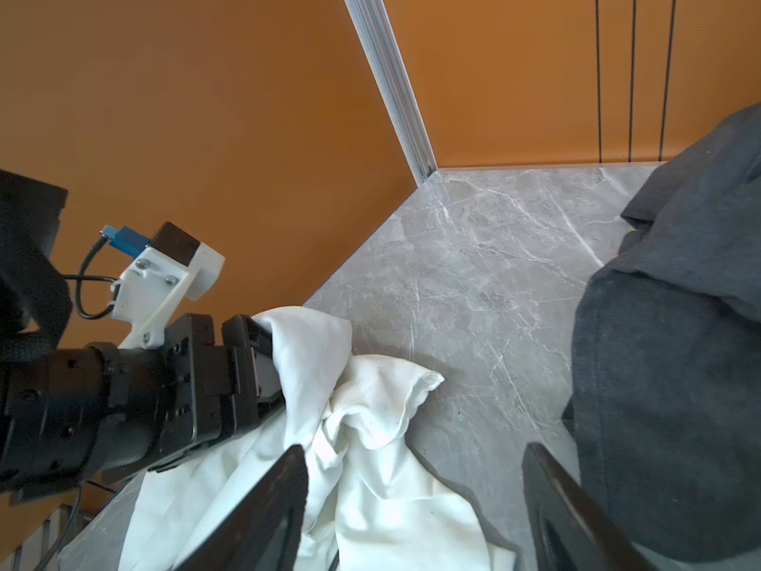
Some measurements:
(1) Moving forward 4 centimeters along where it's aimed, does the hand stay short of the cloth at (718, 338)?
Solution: yes
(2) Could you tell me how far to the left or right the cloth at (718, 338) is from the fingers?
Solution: right by 16.0 centimeters
